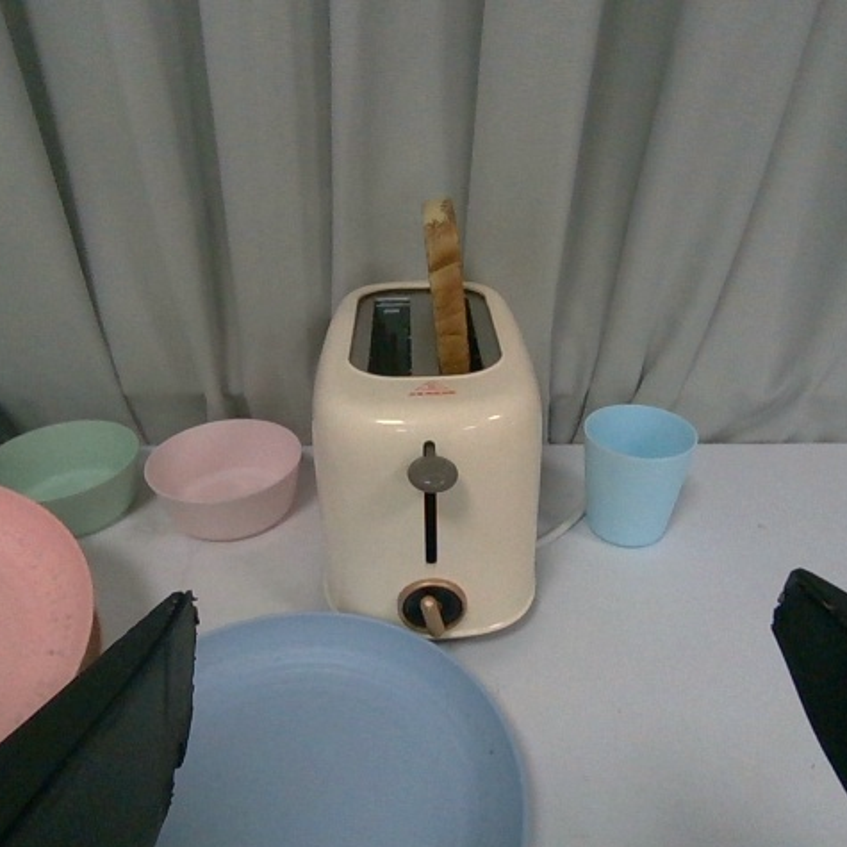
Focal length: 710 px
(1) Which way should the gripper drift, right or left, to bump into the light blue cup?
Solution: right
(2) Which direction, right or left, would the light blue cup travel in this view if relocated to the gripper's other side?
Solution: left
